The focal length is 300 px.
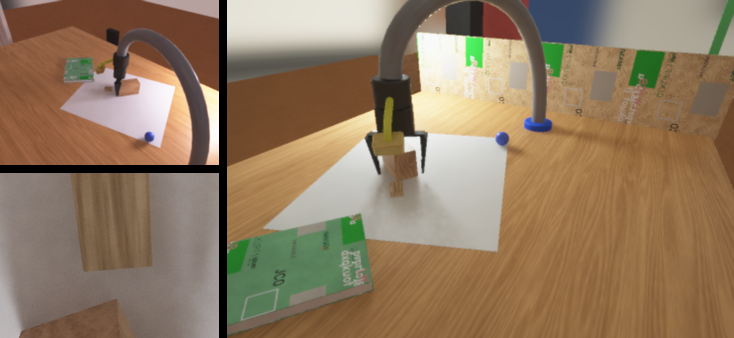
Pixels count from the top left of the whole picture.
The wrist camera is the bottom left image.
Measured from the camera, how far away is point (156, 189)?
12.0 centimetres

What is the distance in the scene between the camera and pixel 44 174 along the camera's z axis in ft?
0.380

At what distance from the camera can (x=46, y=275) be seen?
13.5 centimetres

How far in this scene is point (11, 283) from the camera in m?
0.137

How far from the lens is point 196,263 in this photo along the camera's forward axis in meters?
0.134

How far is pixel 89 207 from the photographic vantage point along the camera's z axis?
10.7 cm

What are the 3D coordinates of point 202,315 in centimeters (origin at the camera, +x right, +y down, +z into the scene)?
(4.3, 2.8, 14.6)

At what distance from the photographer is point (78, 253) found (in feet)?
0.429

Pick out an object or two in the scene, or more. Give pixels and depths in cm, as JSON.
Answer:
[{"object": "block", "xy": [113, 213], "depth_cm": 10.8}]

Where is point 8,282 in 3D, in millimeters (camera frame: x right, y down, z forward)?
(-46, 12, 136)

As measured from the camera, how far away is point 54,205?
4.77 inches
